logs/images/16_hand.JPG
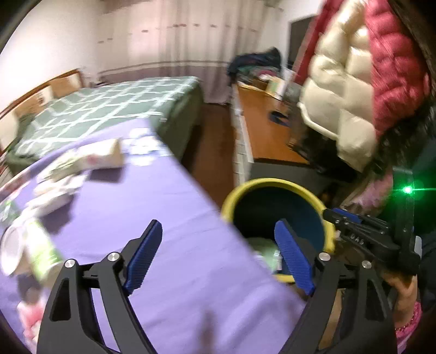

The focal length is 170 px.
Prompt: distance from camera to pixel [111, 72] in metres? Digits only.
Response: 2.257

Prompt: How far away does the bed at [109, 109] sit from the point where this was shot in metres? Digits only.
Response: 1.052

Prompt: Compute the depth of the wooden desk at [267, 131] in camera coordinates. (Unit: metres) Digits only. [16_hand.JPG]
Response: 0.851

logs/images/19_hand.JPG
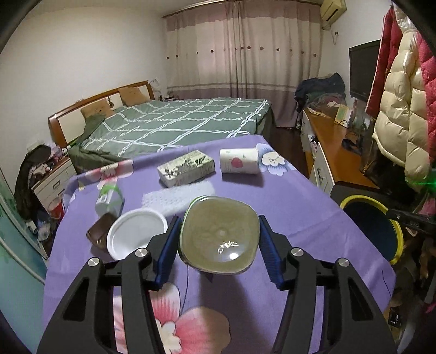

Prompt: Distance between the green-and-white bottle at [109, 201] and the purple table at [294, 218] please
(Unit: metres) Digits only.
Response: 0.347

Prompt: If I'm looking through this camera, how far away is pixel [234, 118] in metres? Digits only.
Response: 1.315

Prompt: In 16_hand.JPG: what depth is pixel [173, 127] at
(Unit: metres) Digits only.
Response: 1.044

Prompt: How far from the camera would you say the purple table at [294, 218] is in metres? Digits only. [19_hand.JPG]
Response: 0.269

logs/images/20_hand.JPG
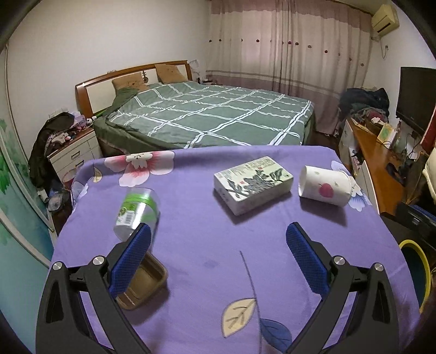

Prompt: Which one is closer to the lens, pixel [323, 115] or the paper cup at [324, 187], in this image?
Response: paper cup at [324, 187]

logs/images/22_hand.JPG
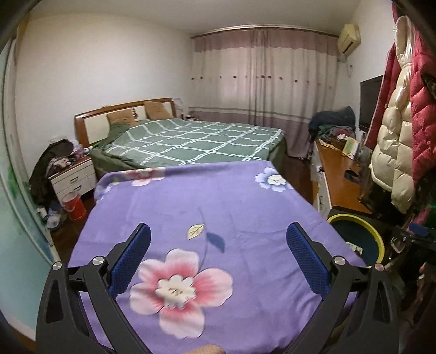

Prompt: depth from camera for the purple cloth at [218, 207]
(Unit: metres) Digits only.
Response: 0.427

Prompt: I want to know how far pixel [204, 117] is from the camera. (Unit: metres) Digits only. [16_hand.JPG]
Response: 2.370

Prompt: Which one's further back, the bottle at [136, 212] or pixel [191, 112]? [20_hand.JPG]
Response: pixel [191, 112]

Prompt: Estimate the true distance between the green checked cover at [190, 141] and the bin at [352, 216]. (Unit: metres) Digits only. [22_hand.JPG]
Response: 1.505

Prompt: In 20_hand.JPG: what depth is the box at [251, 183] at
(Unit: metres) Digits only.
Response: 0.254

